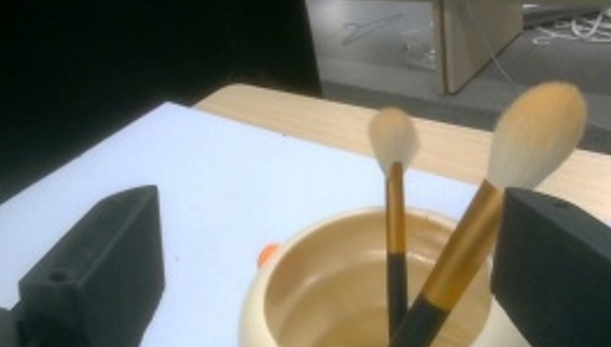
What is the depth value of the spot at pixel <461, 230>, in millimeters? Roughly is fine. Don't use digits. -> One hundred seventy-three millimetres.
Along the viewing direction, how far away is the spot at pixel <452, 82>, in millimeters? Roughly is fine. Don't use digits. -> One thousand seven hundred sixty-five millimetres.
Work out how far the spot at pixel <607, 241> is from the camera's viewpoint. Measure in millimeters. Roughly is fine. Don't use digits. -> Seventy-nine millimetres.
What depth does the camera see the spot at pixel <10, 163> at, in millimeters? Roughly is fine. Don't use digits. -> One thousand one hundred sixteen millimetres.
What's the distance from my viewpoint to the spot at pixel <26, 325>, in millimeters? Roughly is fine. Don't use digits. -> Sixty-five millimetres.
